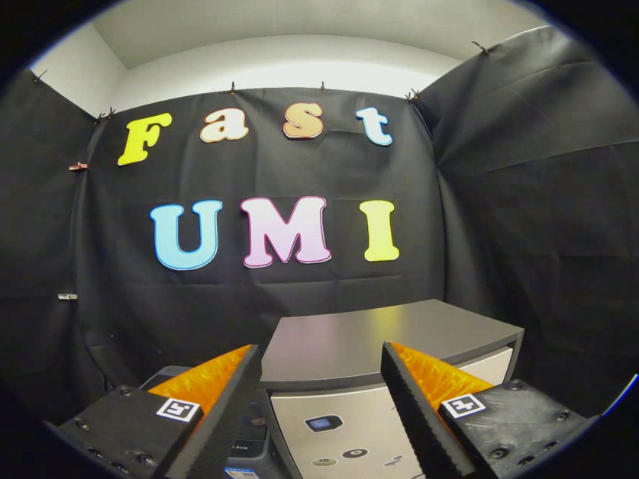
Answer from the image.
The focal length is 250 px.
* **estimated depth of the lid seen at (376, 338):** 0.38 meters.
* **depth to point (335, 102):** 1.11 meters.
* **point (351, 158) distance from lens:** 1.07 meters.
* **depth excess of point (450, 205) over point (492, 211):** 0.19 meters.
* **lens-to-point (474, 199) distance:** 0.89 meters.
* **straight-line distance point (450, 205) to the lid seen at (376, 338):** 0.88 meters.
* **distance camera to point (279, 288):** 0.92 meters.
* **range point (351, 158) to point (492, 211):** 0.66 meters.
